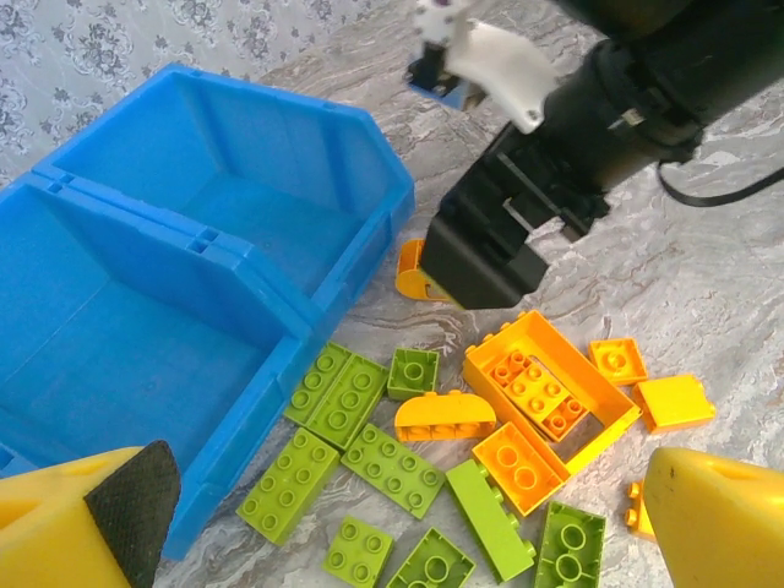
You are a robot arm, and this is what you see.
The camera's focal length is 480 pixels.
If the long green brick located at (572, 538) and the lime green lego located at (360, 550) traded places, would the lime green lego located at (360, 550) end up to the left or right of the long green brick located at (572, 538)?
Right.

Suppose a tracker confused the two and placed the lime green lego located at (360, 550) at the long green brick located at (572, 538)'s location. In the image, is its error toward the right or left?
Right.

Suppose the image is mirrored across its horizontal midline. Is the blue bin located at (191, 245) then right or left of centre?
Left.

